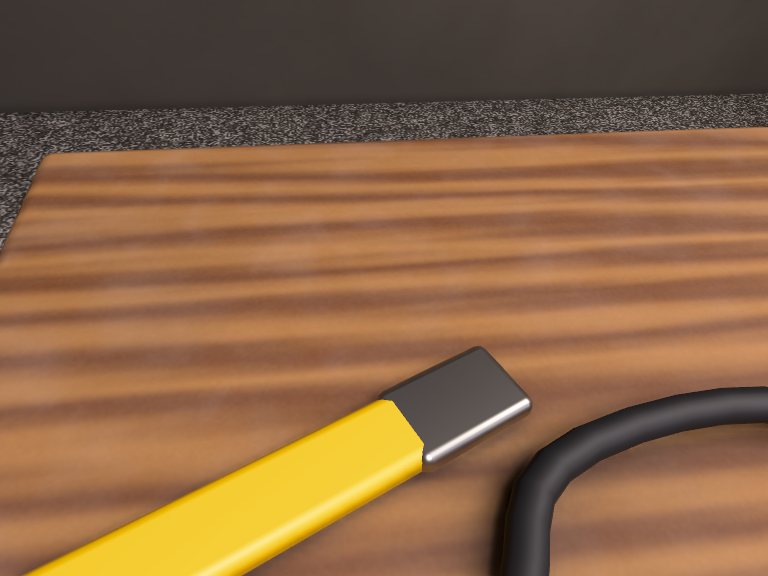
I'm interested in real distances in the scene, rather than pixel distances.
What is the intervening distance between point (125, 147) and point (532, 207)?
1.660 meters

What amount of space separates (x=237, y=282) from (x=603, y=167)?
27.0 cm

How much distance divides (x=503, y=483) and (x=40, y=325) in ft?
0.739

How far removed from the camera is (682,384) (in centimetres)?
26.9

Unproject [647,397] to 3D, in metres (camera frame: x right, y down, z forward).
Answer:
(0.123, 0.051, 0.263)

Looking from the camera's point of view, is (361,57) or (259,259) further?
(361,57)

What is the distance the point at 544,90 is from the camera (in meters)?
2.106

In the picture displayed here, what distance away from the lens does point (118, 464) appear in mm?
223

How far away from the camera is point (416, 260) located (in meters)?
0.320

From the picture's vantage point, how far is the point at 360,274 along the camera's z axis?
0.309m

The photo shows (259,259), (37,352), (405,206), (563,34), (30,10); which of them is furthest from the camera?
(563,34)

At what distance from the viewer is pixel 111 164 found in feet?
1.209

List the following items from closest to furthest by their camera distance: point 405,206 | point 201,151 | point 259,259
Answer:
point 259,259 → point 405,206 → point 201,151

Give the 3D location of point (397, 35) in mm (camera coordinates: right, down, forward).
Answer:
(45, -835, 1865)

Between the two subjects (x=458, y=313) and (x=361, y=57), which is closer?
(x=458, y=313)

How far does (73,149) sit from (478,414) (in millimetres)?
1814

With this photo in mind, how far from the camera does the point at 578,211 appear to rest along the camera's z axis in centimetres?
36.4

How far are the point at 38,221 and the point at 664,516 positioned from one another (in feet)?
1.146

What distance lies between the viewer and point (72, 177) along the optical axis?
0.356 meters

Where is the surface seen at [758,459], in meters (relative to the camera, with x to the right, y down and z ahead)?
(0.161, 0.074, 0.243)

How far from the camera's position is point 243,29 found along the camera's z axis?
1767 mm

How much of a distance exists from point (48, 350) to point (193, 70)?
179.2cm

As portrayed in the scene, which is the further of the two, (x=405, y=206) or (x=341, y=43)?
(x=341, y=43)
